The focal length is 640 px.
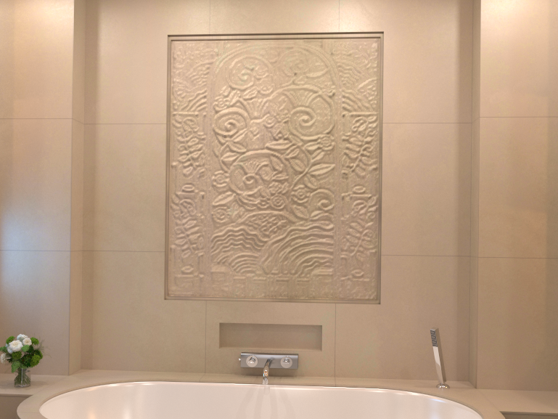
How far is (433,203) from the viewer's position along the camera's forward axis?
3.12 meters

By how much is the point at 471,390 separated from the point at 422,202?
2.94 ft

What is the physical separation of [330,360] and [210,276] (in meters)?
0.73

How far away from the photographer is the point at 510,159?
2.96 meters

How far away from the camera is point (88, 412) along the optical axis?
284 cm

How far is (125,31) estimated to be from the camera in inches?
129

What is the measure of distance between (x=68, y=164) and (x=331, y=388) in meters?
1.64

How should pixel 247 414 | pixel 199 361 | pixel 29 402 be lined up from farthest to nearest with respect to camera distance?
pixel 199 361, pixel 247 414, pixel 29 402

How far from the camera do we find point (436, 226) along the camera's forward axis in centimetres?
312

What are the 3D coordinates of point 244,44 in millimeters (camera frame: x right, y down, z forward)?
(-175, -822, 3247)

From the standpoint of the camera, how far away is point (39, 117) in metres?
3.12

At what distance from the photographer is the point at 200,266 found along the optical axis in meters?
3.21

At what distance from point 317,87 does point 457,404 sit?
162 centimetres

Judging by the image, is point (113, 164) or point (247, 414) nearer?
point (247, 414)

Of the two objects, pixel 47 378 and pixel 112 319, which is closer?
pixel 47 378

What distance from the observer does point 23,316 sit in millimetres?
3084

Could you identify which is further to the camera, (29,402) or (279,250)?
(279,250)

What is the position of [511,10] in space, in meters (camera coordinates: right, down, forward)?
(1.06, -0.90, 2.99)

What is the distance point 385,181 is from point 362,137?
0.24 m

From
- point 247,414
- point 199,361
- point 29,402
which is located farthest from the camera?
point 199,361

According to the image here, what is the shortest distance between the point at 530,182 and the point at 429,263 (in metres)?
0.59

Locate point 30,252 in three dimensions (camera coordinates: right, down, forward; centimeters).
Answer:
(-121, 21, 310)

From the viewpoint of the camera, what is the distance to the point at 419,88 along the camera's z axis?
315cm
